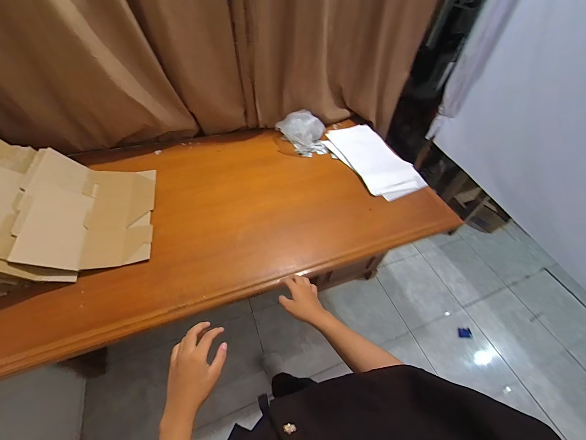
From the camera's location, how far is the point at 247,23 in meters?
0.791

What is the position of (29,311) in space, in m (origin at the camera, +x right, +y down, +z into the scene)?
(-0.672, 0.235, 0.633)

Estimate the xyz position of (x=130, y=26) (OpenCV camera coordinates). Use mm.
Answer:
(-474, -565, 724)

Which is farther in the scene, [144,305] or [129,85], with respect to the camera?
[129,85]

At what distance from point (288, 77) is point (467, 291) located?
4.850 feet

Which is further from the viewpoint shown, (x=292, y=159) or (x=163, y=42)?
(x=292, y=159)

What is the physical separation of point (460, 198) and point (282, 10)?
4.763 ft

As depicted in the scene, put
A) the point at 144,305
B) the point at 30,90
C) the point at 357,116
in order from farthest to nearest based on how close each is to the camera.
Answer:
the point at 357,116, the point at 30,90, the point at 144,305

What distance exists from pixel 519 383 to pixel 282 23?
6.073 ft

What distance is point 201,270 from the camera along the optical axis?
2.423 ft

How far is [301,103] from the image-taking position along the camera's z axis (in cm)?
107.8

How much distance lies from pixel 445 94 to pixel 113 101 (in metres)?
1.312

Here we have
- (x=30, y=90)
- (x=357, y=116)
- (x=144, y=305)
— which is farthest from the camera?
(x=357, y=116)

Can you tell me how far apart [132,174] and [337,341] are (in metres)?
0.903

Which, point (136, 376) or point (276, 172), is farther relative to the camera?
point (136, 376)

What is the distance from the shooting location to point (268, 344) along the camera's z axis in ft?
4.284

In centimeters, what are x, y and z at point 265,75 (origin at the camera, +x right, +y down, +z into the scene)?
(-10.7, -57.1, 97.9)

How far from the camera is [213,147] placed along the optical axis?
1.088 m

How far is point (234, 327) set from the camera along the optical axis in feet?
4.369

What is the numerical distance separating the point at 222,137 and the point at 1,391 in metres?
1.187

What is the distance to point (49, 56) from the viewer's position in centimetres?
70.2

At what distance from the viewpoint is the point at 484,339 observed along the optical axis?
1.282 m

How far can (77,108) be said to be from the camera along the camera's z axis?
84.2 centimetres
